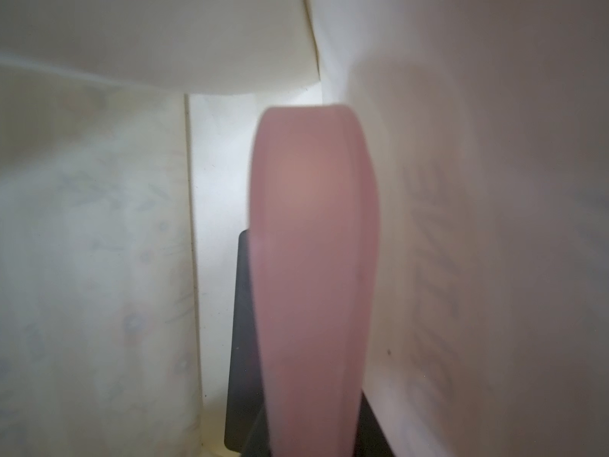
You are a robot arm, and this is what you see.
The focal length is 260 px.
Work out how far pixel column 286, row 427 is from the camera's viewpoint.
Its depth is about 5.9 cm.
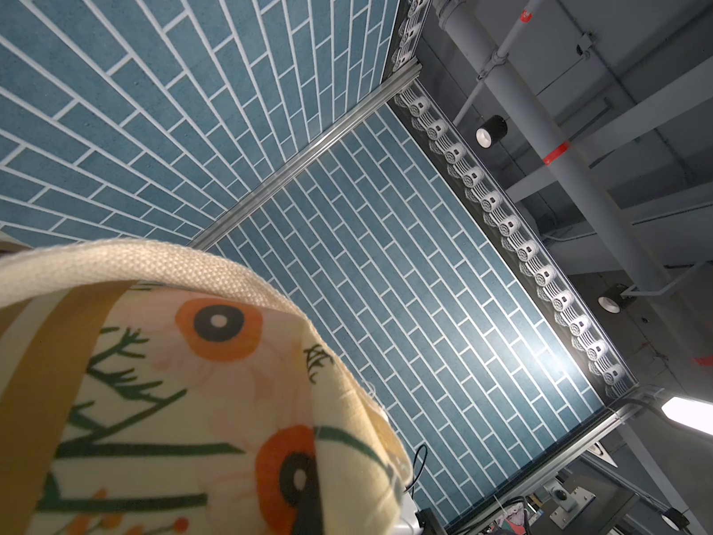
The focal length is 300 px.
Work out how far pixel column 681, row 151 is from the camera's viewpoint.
Its depth is about 216.4 cm.
